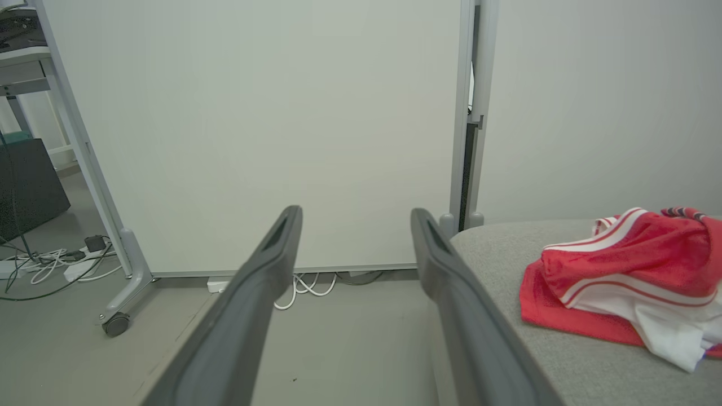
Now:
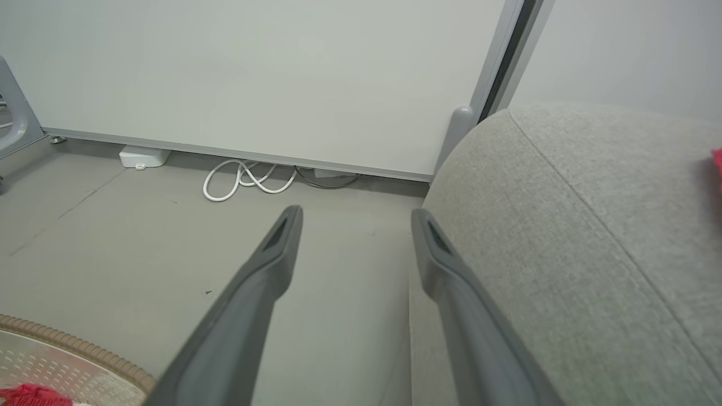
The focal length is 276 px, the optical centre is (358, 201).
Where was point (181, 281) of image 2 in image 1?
[273, 374]
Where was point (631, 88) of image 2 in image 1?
[557, 180]
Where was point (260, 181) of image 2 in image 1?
[311, 287]
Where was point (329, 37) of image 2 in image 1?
[349, 190]
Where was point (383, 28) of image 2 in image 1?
[381, 180]
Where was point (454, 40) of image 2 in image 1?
[428, 178]
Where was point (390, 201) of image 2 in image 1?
[410, 286]
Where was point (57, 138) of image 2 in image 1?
[156, 278]
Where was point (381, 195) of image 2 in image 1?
[402, 283]
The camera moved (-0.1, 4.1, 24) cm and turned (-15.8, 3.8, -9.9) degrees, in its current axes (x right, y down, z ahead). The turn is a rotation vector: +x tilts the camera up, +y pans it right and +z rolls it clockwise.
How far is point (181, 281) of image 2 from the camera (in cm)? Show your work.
In image 1: (273, 374)
Lens distortion: small
With the camera's turn undone = (273, 374) rotated by (15.8, -3.8, 9.9) degrees = (243, 268)
Disparity in x = 243 - 181 = 62 px
Pixels from centre = 243 - 358 = -115 px
Depth = (focal length · move right - pixels from centre · move ahead) / disparity = (276 · (-0.1) - (-115) · 24) / 62 = (-27.6 - (-2760)) / 62 = 2732.4 / 62 = 44.1 cm
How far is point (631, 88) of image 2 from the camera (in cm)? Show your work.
In image 1: (557, 180)
Lens distortion: too large to triangulate
Depth by eye ≈ 47.2 cm
